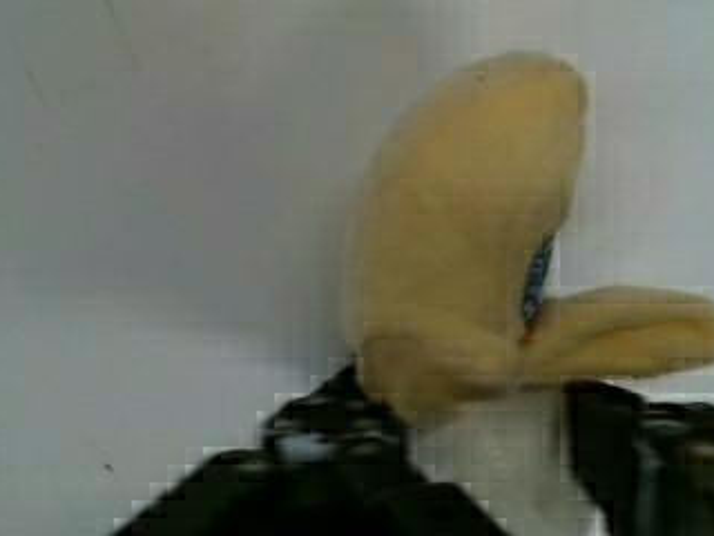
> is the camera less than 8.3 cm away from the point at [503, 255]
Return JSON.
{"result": false}
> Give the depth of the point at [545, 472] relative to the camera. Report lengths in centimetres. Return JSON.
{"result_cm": 16.3}
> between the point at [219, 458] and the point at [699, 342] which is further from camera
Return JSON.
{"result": "point at [699, 342]"}
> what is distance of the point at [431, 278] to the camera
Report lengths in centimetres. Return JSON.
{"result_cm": 14.8}
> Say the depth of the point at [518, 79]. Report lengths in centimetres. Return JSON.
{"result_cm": 15.3}
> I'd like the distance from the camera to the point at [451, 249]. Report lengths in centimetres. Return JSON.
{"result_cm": 14.7}
